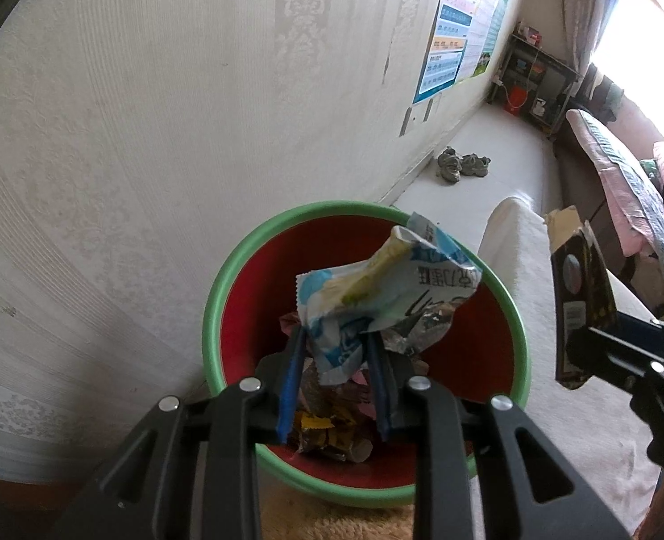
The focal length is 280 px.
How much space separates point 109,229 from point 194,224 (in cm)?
10.1

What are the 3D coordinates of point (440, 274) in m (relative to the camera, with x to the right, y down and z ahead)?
(0.039, 0.002, 0.094)

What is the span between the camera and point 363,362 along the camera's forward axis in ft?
0.34

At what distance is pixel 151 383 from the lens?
12.86 inches

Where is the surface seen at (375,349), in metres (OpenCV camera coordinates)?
(0.016, 0.029, 0.095)

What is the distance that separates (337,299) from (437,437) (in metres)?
0.06

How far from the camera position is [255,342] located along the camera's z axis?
25.4 centimetres

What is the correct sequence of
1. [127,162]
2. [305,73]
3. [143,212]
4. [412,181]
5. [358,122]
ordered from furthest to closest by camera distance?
[412,181] → [358,122] → [305,73] → [143,212] → [127,162]

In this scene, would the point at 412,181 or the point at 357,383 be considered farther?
the point at 412,181

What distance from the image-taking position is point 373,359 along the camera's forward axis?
9.1 cm

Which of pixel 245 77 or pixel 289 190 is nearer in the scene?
pixel 245 77

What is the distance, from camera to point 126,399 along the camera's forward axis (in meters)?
0.29

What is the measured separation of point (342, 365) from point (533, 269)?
0.895 feet

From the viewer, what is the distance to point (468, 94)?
1050 millimetres

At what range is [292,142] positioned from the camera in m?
0.32

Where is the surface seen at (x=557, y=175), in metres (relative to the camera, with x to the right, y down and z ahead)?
(1.448, -0.597, 1.247)

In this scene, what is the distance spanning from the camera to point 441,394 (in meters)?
0.07

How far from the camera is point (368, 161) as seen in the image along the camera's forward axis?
1.833ft

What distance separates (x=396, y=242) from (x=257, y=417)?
0.08 metres

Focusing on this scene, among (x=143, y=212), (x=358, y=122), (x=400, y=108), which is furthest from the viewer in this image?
(x=400, y=108)

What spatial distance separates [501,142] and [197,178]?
1746 mm

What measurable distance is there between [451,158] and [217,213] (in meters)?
1.01

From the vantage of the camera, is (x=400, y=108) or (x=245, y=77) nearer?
(x=245, y=77)
